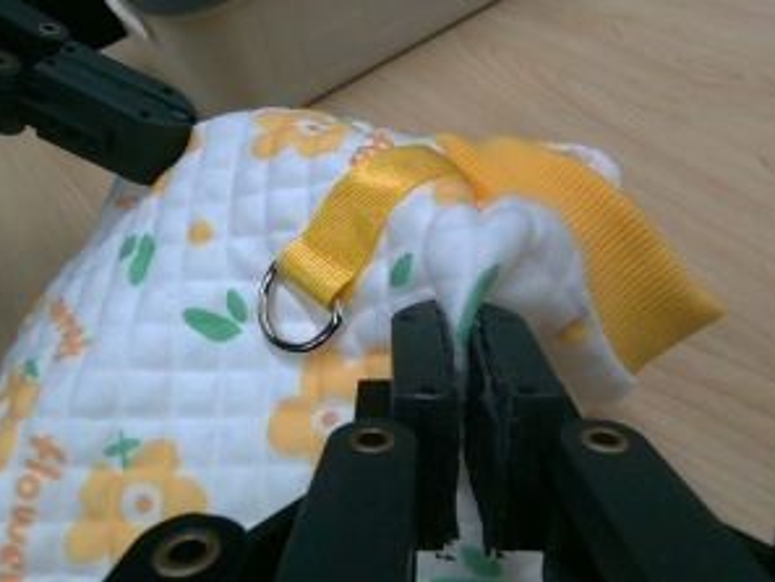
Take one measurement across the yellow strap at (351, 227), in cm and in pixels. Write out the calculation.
Real size ≈ 3.5 cm
Opposite edges: (299, 286), (425, 147)
Size in the image = √((425 - 299)² + (286 - 147)²) = 188 px
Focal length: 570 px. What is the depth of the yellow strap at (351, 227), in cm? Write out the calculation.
Distance = focal length × real size / size in the image = 570 × 3.5 / 188 = 10.6 cm
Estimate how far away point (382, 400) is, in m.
0.08
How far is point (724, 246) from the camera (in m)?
0.22
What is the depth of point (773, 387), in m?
0.18
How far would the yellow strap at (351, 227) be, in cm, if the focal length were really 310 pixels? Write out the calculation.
Distance = focal length × real size / size in the image = 310 × 3.5 / 188 = 5.8 cm
